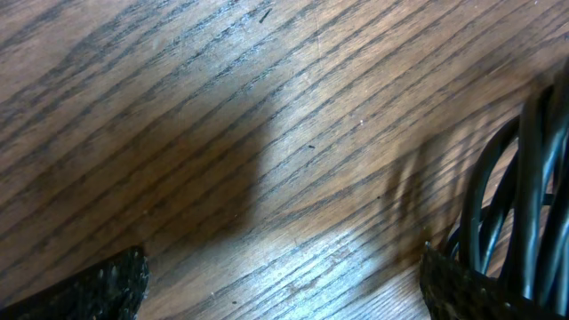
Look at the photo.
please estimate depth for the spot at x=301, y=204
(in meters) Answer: roughly 0.109 m
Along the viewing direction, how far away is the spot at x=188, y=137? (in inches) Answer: roughly 3.7 in
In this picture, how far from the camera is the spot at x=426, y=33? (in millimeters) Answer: roughly 110 mm
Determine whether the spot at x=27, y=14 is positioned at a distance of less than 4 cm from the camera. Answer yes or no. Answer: no
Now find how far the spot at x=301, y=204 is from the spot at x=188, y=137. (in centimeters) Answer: roughly 4.7 cm
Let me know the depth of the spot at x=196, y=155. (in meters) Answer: roughly 0.096 m
